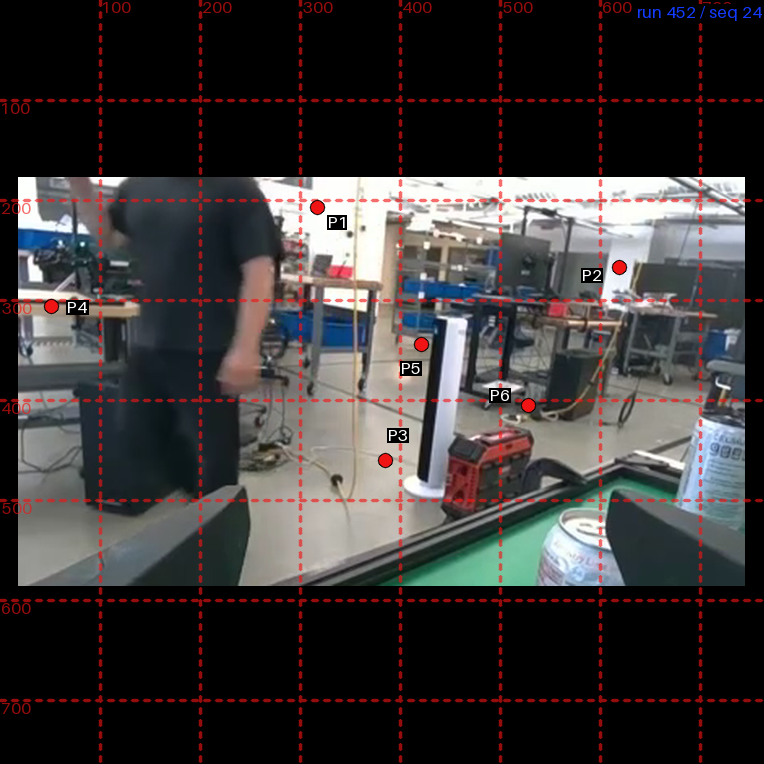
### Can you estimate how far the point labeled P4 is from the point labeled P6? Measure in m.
2.96

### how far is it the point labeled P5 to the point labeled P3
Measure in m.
2.96

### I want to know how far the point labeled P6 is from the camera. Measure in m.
3.80

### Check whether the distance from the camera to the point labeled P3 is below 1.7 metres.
no

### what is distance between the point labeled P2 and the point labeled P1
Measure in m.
2.91

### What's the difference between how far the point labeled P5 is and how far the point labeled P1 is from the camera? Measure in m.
0.77

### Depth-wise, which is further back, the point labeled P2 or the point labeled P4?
point labeled P2

